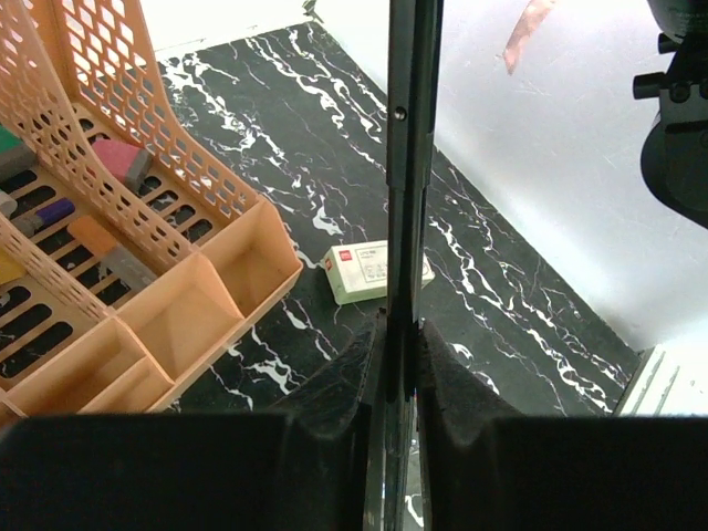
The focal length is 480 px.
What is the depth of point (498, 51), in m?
0.607
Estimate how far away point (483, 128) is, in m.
0.680
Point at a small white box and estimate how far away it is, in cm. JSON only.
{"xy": [353, 262], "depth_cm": 51.7}
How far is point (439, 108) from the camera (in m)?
0.709
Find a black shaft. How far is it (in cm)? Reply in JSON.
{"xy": [405, 55], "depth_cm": 9.1}
